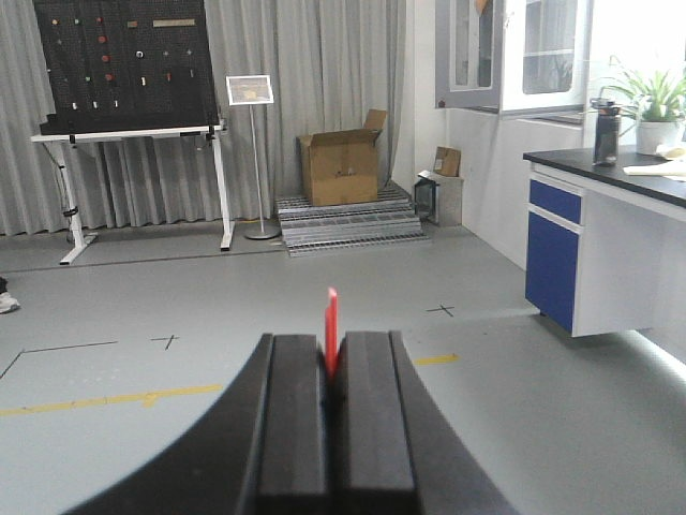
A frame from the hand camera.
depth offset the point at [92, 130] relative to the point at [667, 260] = 1.29 meters.
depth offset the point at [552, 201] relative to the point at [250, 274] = -0.98 meters.
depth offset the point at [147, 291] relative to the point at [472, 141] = -0.62 meters.
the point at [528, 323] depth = 2.36 meters.
